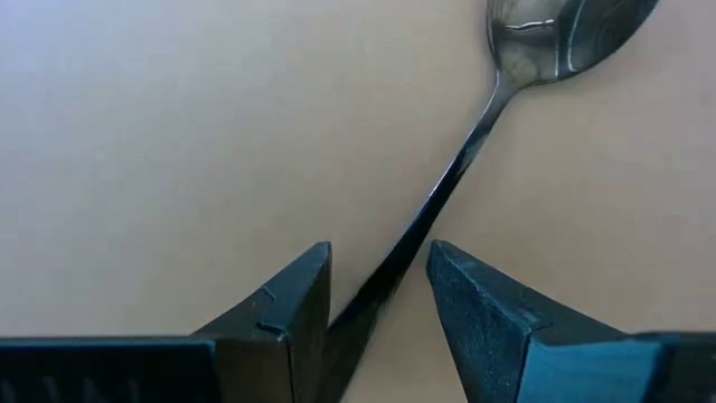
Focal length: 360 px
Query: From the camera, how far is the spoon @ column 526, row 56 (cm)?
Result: Depth: 11.5 cm.
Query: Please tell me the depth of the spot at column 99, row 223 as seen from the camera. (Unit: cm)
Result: Its depth is about 14.2 cm.
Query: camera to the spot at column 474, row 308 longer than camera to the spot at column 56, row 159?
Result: no
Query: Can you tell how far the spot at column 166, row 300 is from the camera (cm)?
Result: 13.8 cm.
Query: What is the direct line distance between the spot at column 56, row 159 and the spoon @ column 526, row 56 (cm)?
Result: About 17.7 cm.
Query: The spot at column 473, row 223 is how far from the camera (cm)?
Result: Around 12.3 cm.
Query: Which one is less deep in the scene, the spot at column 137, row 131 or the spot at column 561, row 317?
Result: The spot at column 561, row 317.
